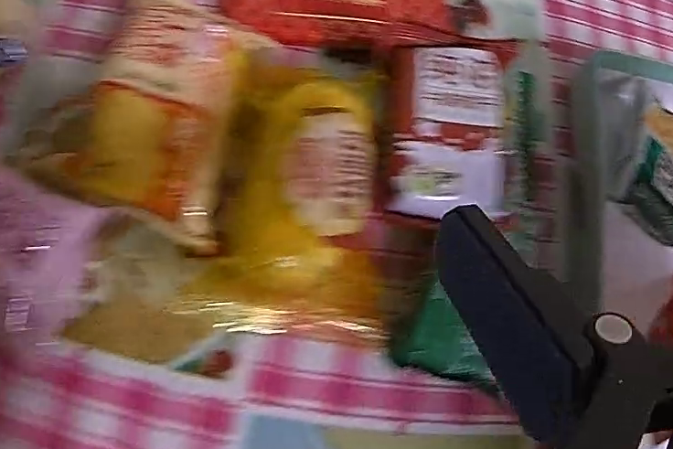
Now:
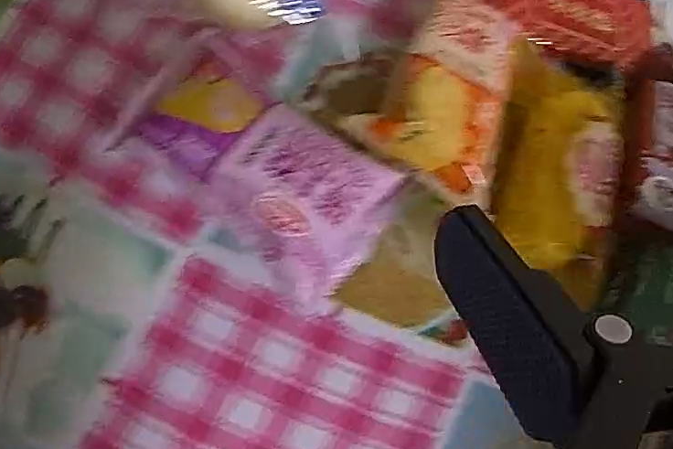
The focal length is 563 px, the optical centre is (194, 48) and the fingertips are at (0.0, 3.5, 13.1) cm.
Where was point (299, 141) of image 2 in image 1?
out of view
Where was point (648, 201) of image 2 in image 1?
[414, 193]
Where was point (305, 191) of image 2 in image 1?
out of view
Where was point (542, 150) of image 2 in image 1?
[263, 158]
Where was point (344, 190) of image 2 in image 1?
[33, 234]
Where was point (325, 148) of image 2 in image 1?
[10, 195]
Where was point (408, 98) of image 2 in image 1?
[91, 130]
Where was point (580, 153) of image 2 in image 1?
[298, 155]
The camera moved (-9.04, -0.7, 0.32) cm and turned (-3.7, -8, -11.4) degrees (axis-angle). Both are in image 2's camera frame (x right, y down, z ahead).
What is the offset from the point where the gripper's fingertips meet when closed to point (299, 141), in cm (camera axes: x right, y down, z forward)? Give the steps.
Match in image 1: out of view, so can't triangulate
Estimated depth ≈ 19.1 cm
Right of the camera = (x - centre x) · depth / focal length = (299 - 194) · 19.1 / 563 = 3.6 cm
Down from the camera = (y - centre y) · depth / focal length = (141 - 48) · 19.1 / 563 = 3.2 cm
Offset = (right, down, depth) - fingertips = (3.6, 3.2, 19.1) - (0.0, 3.5, 13.1) = (3.6, -0.3, 6.0) cm
Is that point where the fingertips would close? no
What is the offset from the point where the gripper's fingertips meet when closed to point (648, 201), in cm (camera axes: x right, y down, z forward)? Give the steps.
Match in image 1: (414, 193)
Lens distortion: too large to triangulate
Estimated depth ≈ 15.8 cm
Right of the camera ≈ 17.5 cm
Down from the camera ≈ 5.9 cm
Offset = (right, down, depth) - fingertips = (17.5, 5.9, 15.8) - (0.0, 3.5, 13.1) = (17.5, 2.4, 2.7) cm
Is that point where the fingertips would close? no
